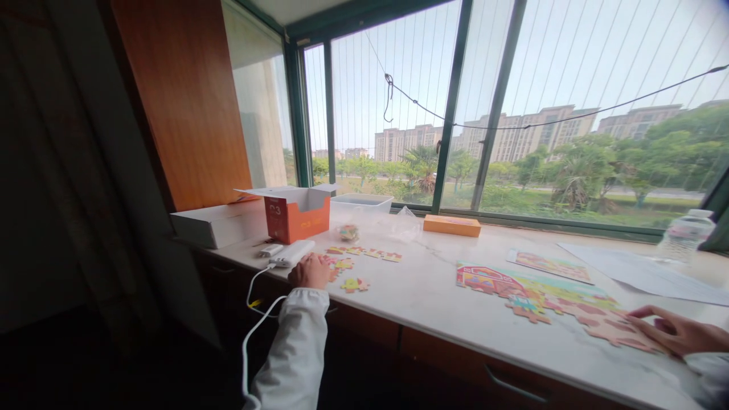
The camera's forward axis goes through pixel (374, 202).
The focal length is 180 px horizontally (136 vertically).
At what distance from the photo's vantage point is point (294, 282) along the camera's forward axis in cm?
38.7

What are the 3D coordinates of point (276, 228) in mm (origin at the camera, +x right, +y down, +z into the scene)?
(-356, 127, 657)

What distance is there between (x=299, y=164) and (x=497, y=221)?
1292 millimetres

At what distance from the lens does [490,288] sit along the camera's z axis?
1.396ft

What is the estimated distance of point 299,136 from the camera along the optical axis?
3.896 ft

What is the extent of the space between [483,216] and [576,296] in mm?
589

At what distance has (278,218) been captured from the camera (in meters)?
0.624

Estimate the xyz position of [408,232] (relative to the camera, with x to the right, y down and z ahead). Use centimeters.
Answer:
(14.8, 17.4, 76.7)

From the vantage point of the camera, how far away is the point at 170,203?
27.76 inches

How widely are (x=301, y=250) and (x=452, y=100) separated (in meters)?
1.025

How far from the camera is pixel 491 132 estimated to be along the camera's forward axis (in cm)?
86.4

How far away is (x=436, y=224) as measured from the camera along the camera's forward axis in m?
0.784

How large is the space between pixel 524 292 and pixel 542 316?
0.073 meters

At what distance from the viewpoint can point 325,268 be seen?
1.389 ft

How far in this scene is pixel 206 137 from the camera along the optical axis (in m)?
0.707

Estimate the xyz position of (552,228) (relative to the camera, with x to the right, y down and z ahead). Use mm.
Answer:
(860, 167, 865)

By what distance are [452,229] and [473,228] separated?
0.089 metres

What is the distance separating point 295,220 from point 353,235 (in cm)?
22.0

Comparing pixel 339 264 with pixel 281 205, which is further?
pixel 281 205
